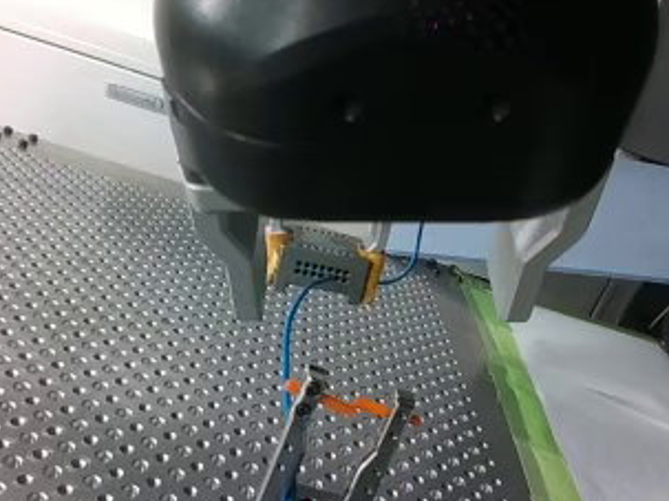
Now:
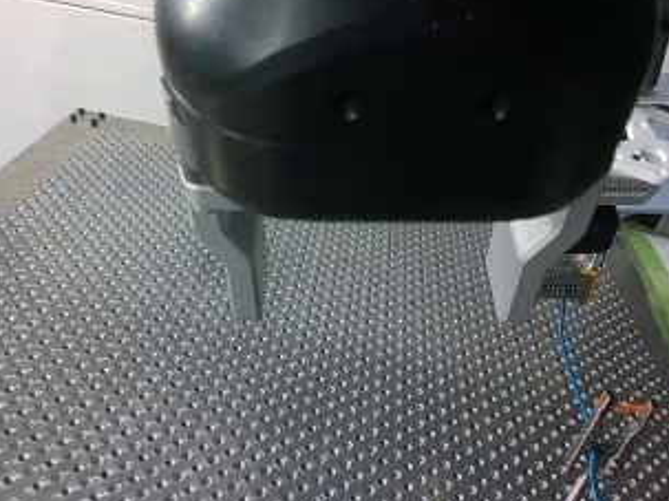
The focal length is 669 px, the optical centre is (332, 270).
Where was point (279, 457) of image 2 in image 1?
out of view
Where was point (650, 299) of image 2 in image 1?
[487, 353]
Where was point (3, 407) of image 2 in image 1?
out of view
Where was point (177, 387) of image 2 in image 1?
out of view
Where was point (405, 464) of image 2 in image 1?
out of view
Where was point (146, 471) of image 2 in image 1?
out of view
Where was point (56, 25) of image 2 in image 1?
out of view
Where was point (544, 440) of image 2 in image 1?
out of view
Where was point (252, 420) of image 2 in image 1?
out of view
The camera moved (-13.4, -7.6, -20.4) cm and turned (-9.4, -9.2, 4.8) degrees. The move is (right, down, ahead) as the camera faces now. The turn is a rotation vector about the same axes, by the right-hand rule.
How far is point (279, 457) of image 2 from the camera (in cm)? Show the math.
Match in image 1: out of view, so can't triangulate
Estimated depth ≈ 51.9 cm
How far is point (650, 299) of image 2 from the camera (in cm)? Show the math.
Match in image 1: (487, 353)
Lens distortion: small
With the camera's turn undone = (487, 353) rotated by (9.4, 9.2, -4.8) degrees = (607, 226)
Parallax in y = 226 − 299 = -73 px
Pixels from centre = 226 − 270 = -44 px
Depth = (focal length × move down − pixels from centre × move ahead) / parallax = (669 × (-7.6) − (-44) × (-20.4)) / (-73) = (-5084.4 − 897.6) / (-73) = -5982 / (-73) = 81.9 cm
